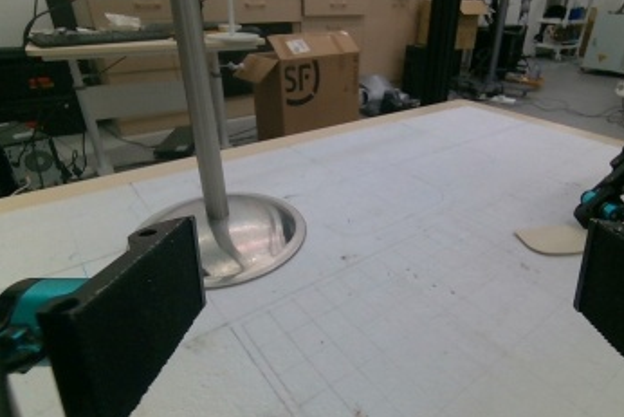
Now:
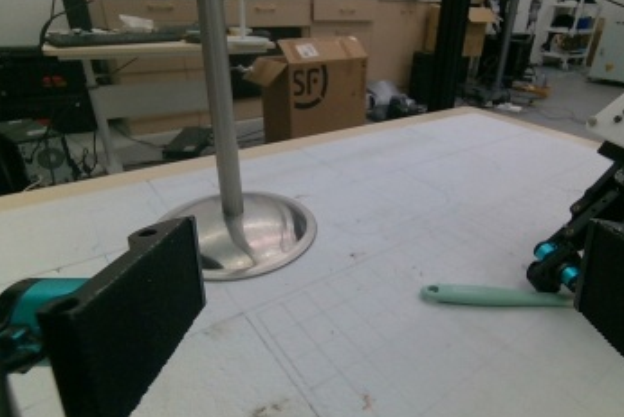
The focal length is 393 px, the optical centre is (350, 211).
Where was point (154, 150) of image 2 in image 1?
[145, 151]
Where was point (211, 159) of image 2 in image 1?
[194, 160]
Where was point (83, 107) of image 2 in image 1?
[71, 108]
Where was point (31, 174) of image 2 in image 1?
[19, 177]
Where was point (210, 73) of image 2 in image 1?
[186, 69]
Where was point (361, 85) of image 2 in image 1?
[354, 80]
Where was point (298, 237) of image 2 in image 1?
[287, 240]
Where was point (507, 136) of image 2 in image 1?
[502, 129]
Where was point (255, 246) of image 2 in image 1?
[241, 250]
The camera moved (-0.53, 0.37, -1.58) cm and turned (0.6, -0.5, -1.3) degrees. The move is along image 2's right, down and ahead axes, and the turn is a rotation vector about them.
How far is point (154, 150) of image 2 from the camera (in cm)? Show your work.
Match in image 1: (145, 151)
Lens distortion: small
Corrected for the turn = (145, 151) rotated by (-0.6, 0.5, 1.3) degrees = (151, 151)
Disparity in x = 151 − 154 = -3 px, too small to triangulate
Estimated depth ≈ 229.6 cm
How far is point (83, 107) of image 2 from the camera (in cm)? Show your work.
Match in image 1: (71, 108)
Lens distortion: small
Corrected for the turn = (71, 108) rotated by (-0.6, 0.5, 1.3) degrees = (79, 107)
Disparity in x = 79 − 83 = -4 px, too small to triangulate
Estimated depth ≈ 235.5 cm
